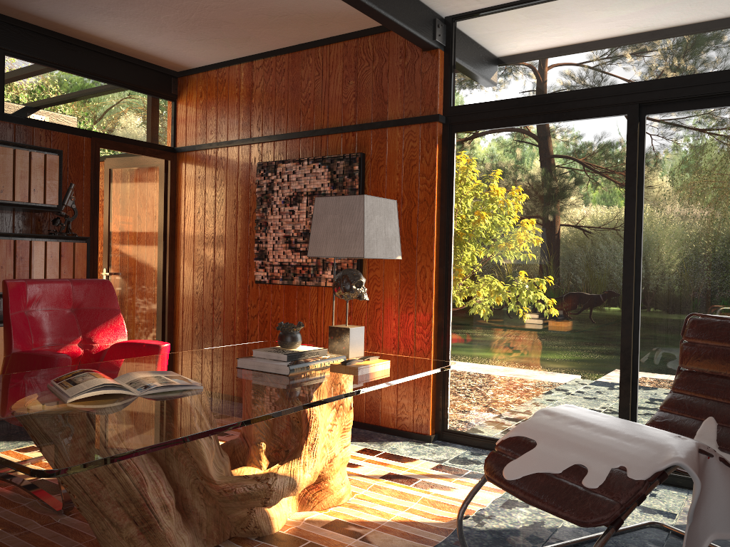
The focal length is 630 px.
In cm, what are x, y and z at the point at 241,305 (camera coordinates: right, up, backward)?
(-92, -24, -471)

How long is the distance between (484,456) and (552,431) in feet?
4.75

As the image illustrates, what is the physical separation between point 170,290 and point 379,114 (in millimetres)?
2288

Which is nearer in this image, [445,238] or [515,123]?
[515,123]

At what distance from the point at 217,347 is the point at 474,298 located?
153 centimetres

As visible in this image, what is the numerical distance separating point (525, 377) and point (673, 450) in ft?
5.62

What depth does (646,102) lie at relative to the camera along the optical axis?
10.5 ft

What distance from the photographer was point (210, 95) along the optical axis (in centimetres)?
489

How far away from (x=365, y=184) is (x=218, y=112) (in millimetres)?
1507

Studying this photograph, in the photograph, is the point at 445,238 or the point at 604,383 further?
the point at 445,238

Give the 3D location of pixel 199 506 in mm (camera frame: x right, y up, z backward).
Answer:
(-595, -838, -2268)

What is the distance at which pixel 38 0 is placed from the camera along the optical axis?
3.73 meters

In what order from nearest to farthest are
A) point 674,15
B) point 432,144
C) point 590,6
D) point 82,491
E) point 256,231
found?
1. point 82,491
2. point 674,15
3. point 590,6
4. point 432,144
5. point 256,231

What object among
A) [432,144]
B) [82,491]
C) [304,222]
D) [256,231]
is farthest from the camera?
[256,231]

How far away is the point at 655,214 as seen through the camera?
3.23 meters

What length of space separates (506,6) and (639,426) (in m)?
2.55

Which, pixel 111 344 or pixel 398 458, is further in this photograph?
pixel 398 458

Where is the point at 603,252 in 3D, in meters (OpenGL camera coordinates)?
(1.26, 0.11, -3.33)

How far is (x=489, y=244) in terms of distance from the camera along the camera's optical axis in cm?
369

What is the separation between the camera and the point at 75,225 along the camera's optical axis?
4.41 metres

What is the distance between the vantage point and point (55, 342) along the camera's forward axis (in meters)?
3.18

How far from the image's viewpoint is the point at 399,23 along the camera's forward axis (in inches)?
135

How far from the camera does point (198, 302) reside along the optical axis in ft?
16.3
